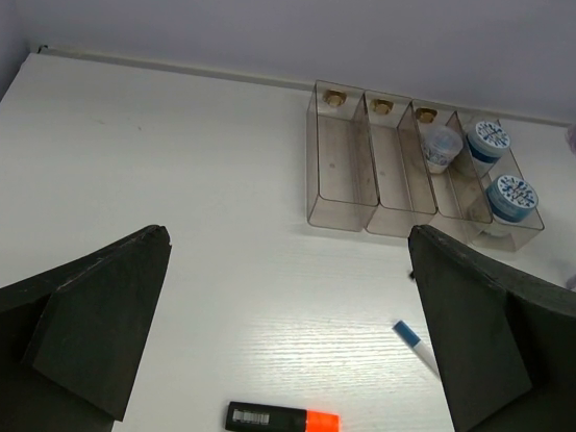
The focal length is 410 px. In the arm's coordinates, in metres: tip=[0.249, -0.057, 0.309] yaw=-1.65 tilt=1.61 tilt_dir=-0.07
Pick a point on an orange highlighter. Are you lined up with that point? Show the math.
Orange highlighter: pixel (246, 416)
Spot straight below the gripper: (227, 414)
Error right in the image ≈ 0.017 m
Error up in the image ≈ -0.002 m
Image right, in the arm's axes = (cos(yaw), sin(yaw)) = (cos(-1.65), sin(-1.65)) = (-0.079, -0.997)
Image up, in the arm's axes = (-sin(yaw), cos(yaw)) = (0.997, -0.079)
Move = error right · image right + error up · image up = 0.017 · (-0.079, -0.997) + (-0.002) · (0.997, -0.079) = (-0.003, -0.017) m
Goal = tip + move = (0.249, -0.057) + (-0.003, -0.017) = (0.246, -0.074) m
Length of the move = √((-0.003)² + (-0.017)²) = 0.017 m
Lined up (within 0.02 m)? 0.017 < 0.02, so yes
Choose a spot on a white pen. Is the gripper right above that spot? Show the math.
White pen: pixel (401, 328)
Spot straight below the gripper: (227, 414)
Error right in the image ≈ 0.187 m
Error up in the image ≈ 0.099 m
Image right, in the arm's axes = (cos(yaw), sin(yaw)) = (cos(-1.65), sin(-1.65)) = (-0.079, -0.997)
Image up, in the arm's axes = (-sin(yaw), cos(yaw)) = (0.997, -0.079)
Move = error right · image right + error up · image up = 0.187 · (-0.079, -0.997) + 0.099 · (0.997, -0.079) = (0.084, -0.194) m
Goal = tip + move = (0.249, -0.057) + (0.084, -0.194) = (0.333, -0.251) m
Length of the move = √(0.084² + (-0.194)²) = 0.211 m
Lined up (within 0.02 m)? 0.211 ≥ 0.02, so no
